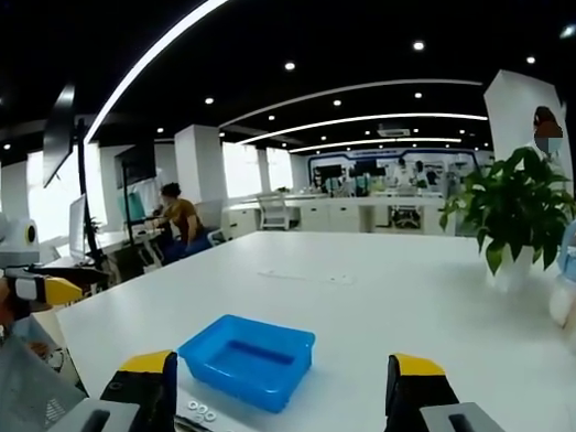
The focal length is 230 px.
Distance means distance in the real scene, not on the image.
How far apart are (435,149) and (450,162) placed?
1.629 ft

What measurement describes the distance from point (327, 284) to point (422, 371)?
0.48 metres

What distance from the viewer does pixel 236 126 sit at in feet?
15.88

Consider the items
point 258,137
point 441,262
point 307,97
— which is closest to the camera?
point 441,262

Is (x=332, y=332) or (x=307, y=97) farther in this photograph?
(x=307, y=97)

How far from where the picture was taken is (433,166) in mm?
4742

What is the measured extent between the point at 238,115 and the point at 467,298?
4.40 m

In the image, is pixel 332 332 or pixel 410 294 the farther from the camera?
pixel 410 294

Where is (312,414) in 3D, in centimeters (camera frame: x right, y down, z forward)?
(3.1, 22.9, 19.7)

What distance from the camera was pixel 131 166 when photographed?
165.3 cm

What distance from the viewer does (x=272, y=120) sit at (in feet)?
15.77

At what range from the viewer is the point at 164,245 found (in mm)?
2231

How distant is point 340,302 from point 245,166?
5133 mm

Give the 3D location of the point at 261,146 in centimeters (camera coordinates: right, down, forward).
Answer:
(-61.8, -168.5, 538.0)

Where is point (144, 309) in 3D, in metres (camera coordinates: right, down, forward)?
(-0.372, 0.232, 0.484)

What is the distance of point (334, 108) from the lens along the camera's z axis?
4.36 m

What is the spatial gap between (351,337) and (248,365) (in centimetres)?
17.8

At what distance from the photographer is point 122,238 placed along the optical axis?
1867 mm

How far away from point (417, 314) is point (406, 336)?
0.08 m

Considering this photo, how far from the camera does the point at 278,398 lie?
0.19 m

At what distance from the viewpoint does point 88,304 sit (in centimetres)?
49.0

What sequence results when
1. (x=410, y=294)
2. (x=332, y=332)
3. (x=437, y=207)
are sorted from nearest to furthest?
(x=332, y=332) < (x=410, y=294) < (x=437, y=207)
